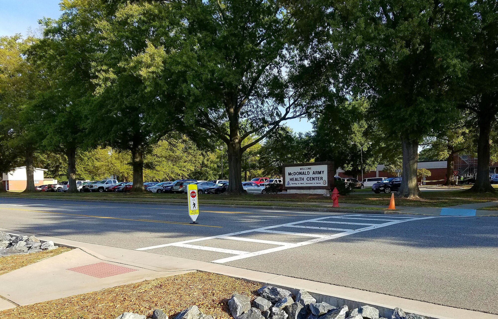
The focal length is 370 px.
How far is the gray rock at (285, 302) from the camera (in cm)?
466.4
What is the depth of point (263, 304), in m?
4.66
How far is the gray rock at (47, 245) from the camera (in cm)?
898.8
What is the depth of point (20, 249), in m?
8.70
